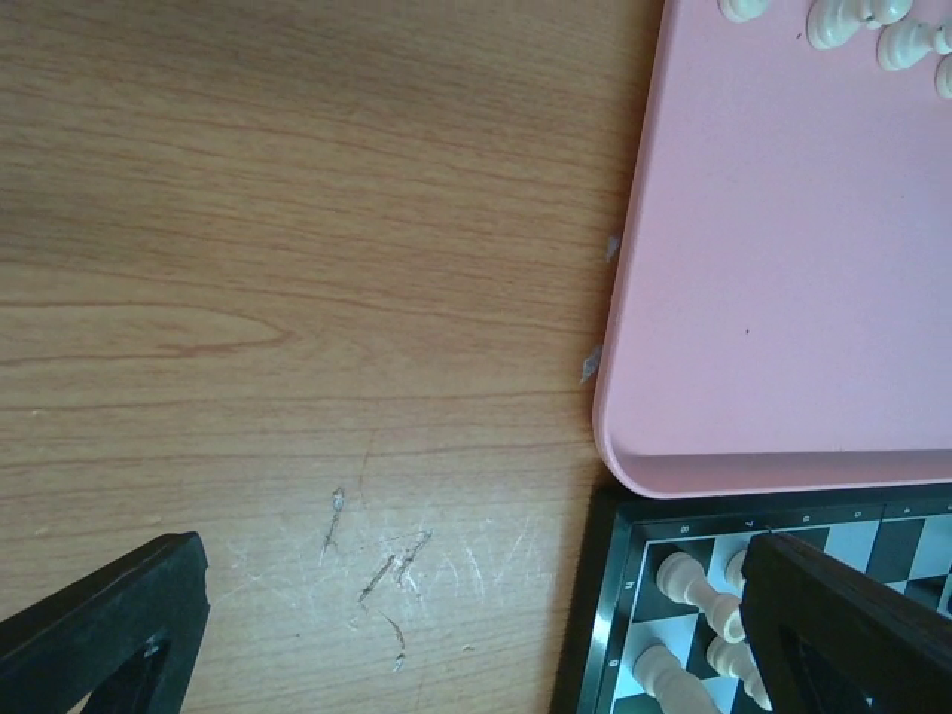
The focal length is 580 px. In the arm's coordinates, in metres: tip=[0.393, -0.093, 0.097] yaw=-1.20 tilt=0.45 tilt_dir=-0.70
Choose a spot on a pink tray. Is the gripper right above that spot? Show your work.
Pink tray: pixel (778, 360)
Going straight down, the gripper lands at: (363, 418)
Offset right in the picture ≈ 0.160 m
Offset up in the picture ≈ 0.004 m
Picture right, in the arm's axes = (cos(yaw), sin(yaw)) = (cos(-1.20), sin(-1.20)) = (0.362, -0.932)
Picture up, in the arm's axes = (-sin(yaw), cos(yaw)) = (0.932, 0.362)
Move = offset right × picture right + offset up × picture up = 0.160 × (0.362, -0.932) + 0.004 × (0.932, 0.362) = (0.062, -0.148) m
New position = tip + move = (0.393, -0.093) + (0.062, -0.148) = (0.455, -0.241) m
Length of the move = √(0.062² + (-0.148)²) = 0.160 m
Lined up (within 0.02 m)? 0.160 ≥ 0.02, so no
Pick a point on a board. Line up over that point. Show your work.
Board: pixel (890, 534)
Going straight down, the gripper lands at: (363, 418)
Offset right in the picture ≈ 0.229 m
Offset up in the picture ≈ -0.079 m
Picture right, in the arm's axes = (cos(yaw), sin(yaw)) = (cos(-1.20), sin(-1.20)) = (0.362, -0.932)
Picture up, in the arm's axes = (-sin(yaw), cos(yaw)) = (0.932, 0.362)
Move = offset right × picture right + offset up × picture up = 0.229 × (0.362, -0.932) + (-0.079) × (0.932, 0.362) = (0.009, -0.242) m
New position = tip + move = (0.393, -0.093) + (0.009, -0.242) = (0.402, -0.335) m
Length of the move = √(0.009² + (-0.242)²) = 0.242 m
Already lined up (within 0.02 m)? 0.242 ≥ 0.02, so no
